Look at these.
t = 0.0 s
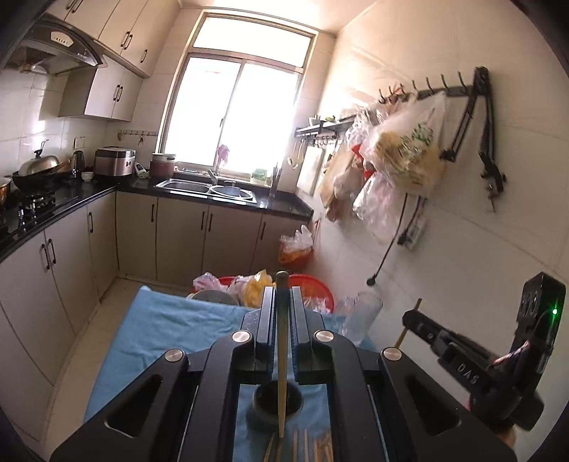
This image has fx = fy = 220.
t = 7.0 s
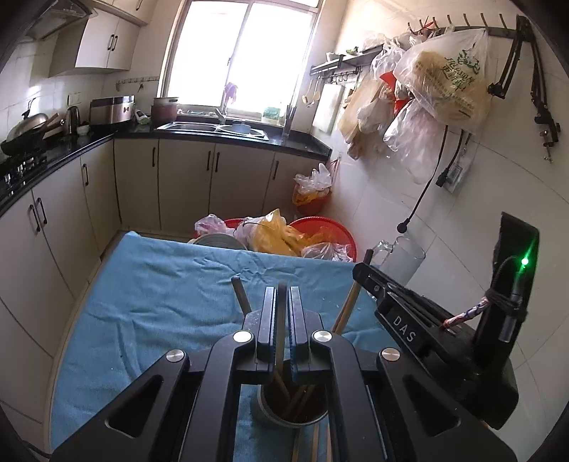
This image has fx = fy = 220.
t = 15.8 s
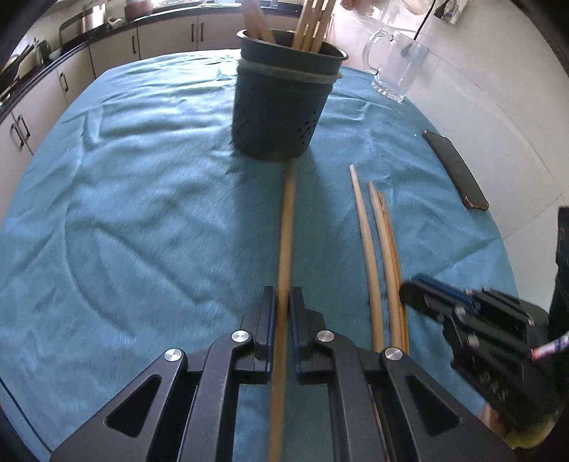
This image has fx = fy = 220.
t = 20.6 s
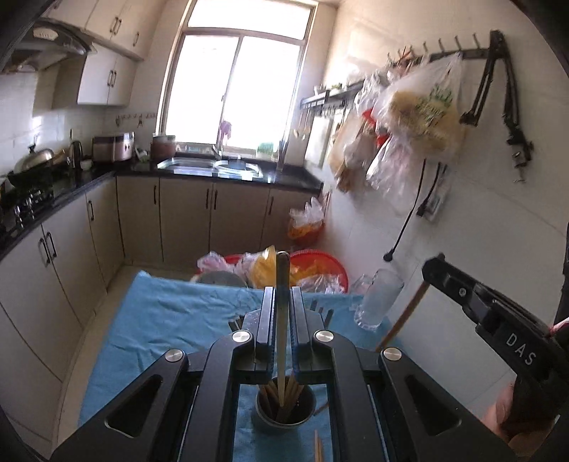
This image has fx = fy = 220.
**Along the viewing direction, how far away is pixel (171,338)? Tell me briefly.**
0.37 meters or so.

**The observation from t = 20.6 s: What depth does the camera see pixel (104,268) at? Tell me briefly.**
Looks like 1.10 meters.

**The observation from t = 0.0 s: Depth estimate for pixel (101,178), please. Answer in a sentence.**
Its depth is about 1.13 meters.

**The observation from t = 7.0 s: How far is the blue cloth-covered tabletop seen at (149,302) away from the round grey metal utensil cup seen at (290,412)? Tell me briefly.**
Somewhere around 0.29 meters.

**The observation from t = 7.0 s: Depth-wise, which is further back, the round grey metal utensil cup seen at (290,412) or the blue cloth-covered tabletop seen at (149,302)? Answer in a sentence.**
The blue cloth-covered tabletop sits farther back.

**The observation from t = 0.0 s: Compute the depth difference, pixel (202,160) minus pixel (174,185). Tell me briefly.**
0.38 meters behind.

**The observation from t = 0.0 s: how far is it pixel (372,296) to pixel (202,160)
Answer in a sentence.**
My estimate is 1.86 meters.

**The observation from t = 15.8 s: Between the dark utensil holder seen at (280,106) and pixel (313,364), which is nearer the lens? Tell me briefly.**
Pixel (313,364), it seems.

